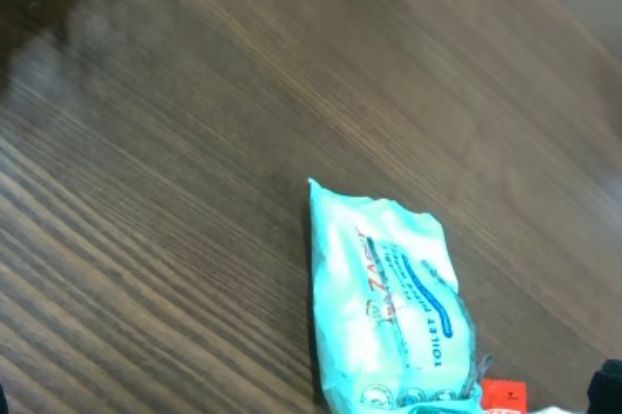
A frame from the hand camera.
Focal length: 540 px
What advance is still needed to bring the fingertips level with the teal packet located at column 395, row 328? 96 mm
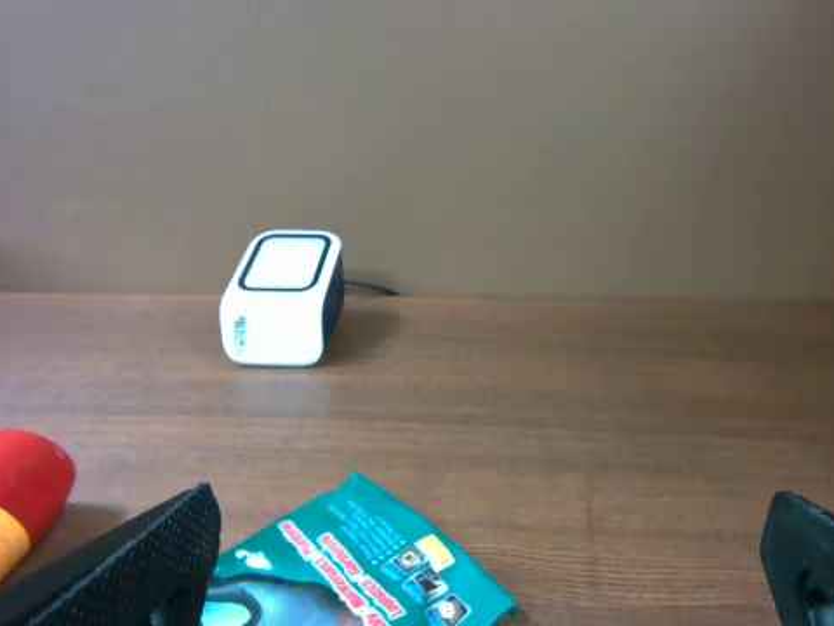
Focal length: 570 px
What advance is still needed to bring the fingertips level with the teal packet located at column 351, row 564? 132 mm
